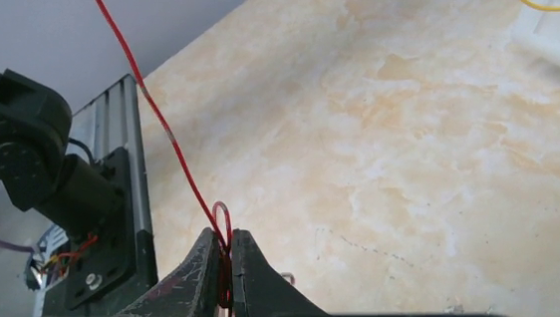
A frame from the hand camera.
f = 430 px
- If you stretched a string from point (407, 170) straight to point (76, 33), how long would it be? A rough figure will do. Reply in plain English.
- I get 53 centimeters.
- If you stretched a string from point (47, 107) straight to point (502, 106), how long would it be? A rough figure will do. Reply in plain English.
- I get 33 centimeters.
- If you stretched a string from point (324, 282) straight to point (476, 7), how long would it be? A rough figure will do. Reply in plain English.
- I get 25 centimeters.
